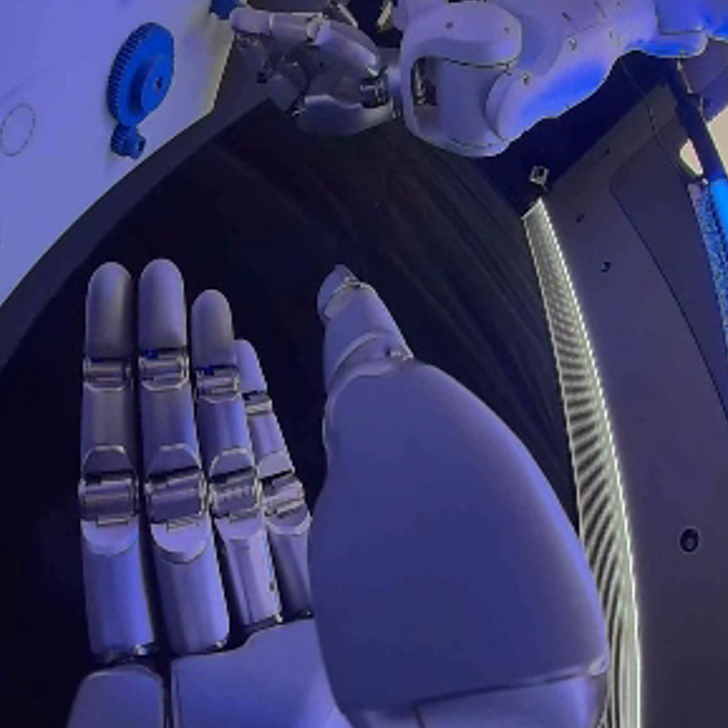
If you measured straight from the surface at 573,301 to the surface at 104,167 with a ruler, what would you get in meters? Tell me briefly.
Close to 2.42 m.
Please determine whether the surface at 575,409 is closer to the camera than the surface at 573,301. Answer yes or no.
Yes.
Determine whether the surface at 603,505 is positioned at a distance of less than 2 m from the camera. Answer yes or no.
Yes.
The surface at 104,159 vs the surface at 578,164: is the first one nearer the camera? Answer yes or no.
Yes.
